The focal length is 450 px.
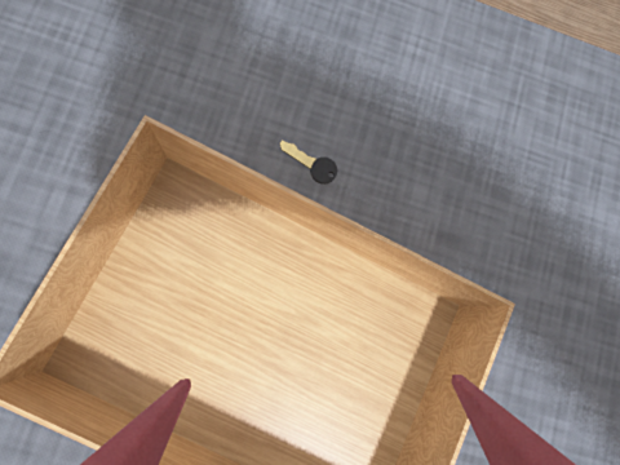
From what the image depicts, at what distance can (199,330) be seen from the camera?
0.921 feet

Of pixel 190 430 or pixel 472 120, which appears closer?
pixel 190 430

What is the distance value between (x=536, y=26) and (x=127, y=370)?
38.3 cm

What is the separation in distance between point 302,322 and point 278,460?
83mm

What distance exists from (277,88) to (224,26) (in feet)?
0.188

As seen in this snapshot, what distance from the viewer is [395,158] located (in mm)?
318

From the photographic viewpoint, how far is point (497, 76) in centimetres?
33.9

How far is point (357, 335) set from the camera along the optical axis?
293mm

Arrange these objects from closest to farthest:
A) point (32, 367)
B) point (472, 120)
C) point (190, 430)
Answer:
1. point (32, 367)
2. point (190, 430)
3. point (472, 120)

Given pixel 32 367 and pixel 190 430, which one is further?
pixel 190 430

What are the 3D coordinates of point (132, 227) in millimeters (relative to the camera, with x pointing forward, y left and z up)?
(285, 111, 3)

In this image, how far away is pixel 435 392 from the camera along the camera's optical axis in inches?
10.95

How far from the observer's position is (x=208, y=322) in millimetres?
282

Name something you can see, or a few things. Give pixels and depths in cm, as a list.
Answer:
- key [313,164]: 30.6 cm
- bin [246,323]: 28.5 cm

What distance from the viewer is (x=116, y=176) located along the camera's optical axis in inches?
9.18

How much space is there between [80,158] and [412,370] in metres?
0.253

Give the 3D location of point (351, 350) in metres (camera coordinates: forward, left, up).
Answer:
(0.291, -0.027, -0.076)

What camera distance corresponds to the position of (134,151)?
9.45 inches
